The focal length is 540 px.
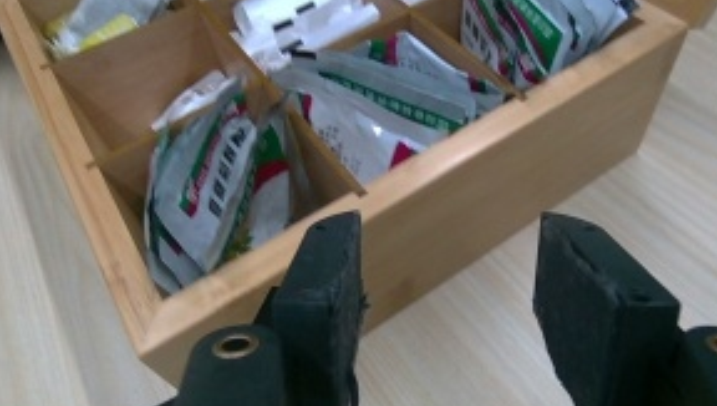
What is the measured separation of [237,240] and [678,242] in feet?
0.62

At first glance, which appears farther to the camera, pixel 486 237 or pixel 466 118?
pixel 486 237

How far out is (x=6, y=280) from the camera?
0.27m

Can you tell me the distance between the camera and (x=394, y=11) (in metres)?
0.24

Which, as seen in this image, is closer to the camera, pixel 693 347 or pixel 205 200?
pixel 693 347

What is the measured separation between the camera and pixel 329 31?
230 millimetres

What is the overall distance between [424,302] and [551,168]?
0.08 metres

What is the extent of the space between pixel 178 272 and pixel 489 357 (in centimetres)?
12.2

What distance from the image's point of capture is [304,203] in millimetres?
223

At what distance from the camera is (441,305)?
228mm

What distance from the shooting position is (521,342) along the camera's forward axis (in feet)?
0.70

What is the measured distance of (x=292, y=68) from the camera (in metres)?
0.21

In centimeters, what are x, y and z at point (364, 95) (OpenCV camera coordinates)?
(0.3, -4.1, 20.8)

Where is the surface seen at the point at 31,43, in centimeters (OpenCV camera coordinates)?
(-14.4, -7.0, 25.3)

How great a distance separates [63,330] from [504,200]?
19.9 centimetres

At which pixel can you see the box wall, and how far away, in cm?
(474,205), 20.3 cm

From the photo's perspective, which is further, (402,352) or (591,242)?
(402,352)

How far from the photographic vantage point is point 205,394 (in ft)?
0.20
